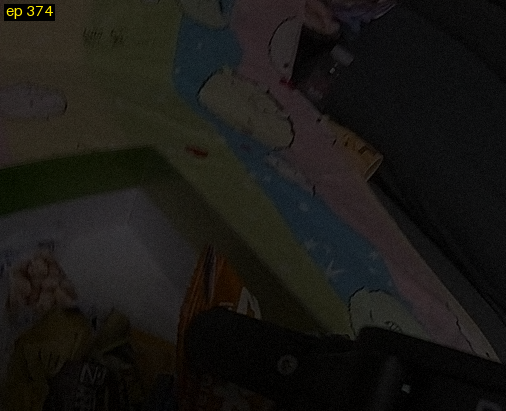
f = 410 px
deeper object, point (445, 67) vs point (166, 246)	point (445, 67)
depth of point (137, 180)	26 centimeters
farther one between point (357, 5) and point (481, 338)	point (357, 5)
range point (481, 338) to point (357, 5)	60 centimeters
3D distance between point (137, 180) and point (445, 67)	67 centimeters
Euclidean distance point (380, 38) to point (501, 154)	31 centimeters
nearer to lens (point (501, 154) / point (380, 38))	point (501, 154)
